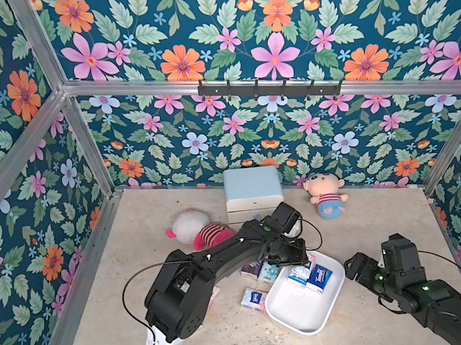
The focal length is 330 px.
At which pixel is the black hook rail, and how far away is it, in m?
(228, 91), 0.939 m
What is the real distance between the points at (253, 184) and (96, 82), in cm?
53.4
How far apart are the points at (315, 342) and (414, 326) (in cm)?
27.3
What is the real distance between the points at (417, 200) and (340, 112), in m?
0.444
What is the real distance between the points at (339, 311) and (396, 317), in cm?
15.6
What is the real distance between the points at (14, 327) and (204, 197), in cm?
65.7
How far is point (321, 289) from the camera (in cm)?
94.2
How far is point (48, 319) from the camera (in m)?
0.929
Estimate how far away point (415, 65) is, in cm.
92.2
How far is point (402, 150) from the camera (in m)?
1.150
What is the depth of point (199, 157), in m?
1.166
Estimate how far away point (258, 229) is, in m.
0.727
